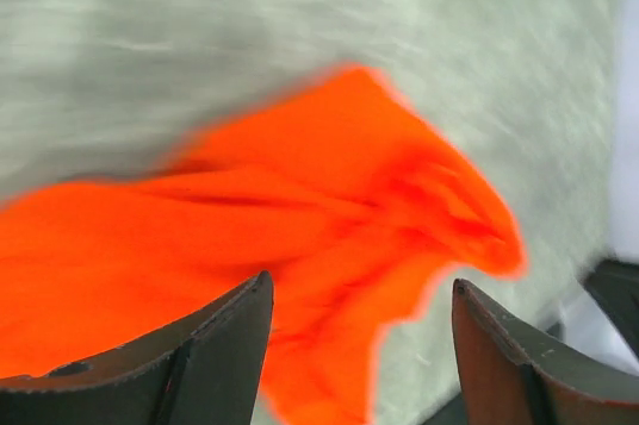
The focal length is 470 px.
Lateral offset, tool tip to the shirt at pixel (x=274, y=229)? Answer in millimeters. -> left: 68
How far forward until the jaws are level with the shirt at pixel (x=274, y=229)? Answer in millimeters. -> 122
